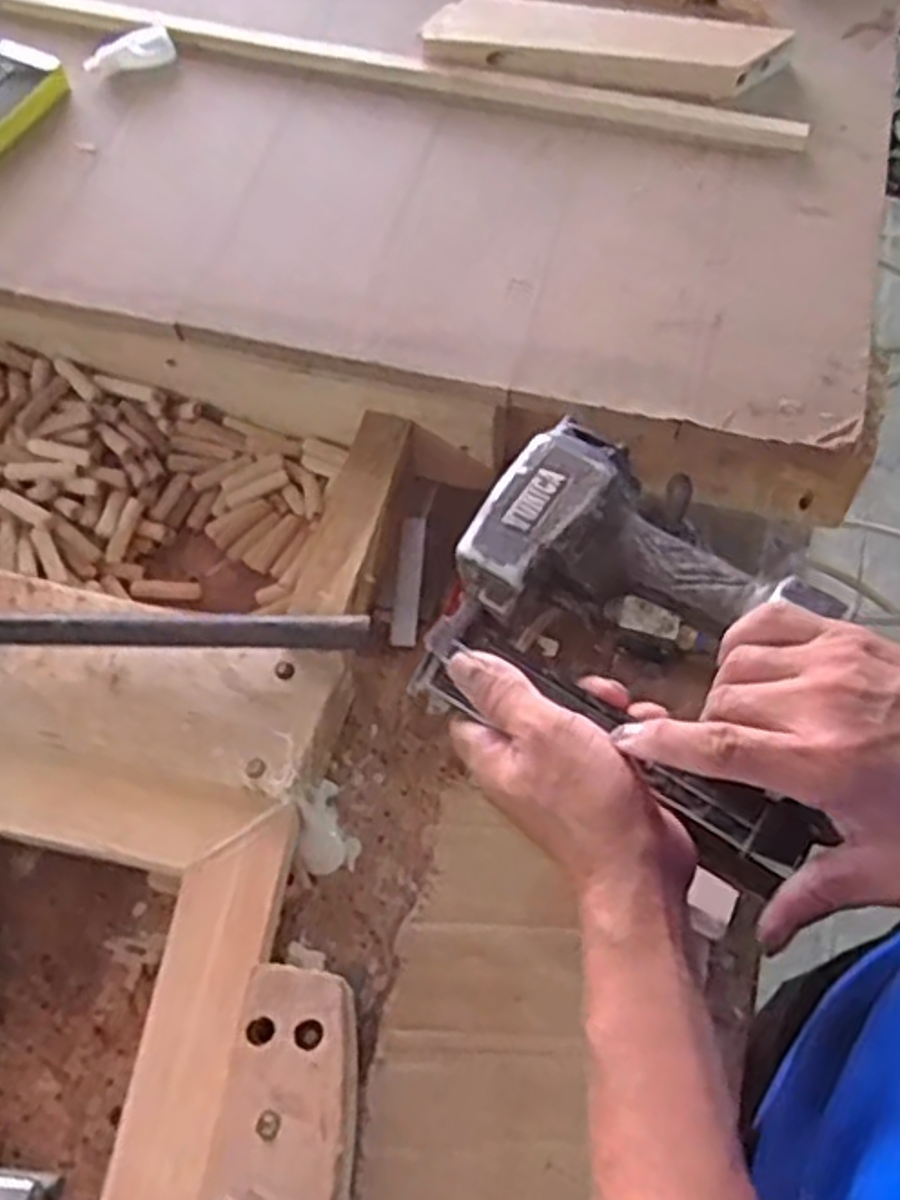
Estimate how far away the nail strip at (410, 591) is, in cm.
74.8
